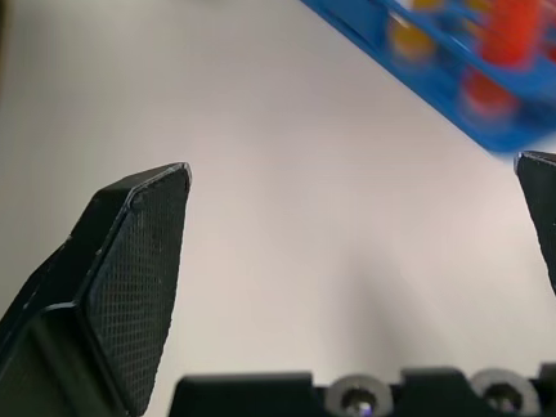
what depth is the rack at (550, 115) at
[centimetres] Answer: I'd estimate 28cm.
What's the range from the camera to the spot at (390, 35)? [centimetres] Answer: 31cm, roughly.
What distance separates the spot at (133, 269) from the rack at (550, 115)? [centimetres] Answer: About 28cm.
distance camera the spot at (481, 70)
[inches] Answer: 10in, roughly.
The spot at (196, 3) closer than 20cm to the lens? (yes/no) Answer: No
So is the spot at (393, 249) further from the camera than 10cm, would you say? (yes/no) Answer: Yes
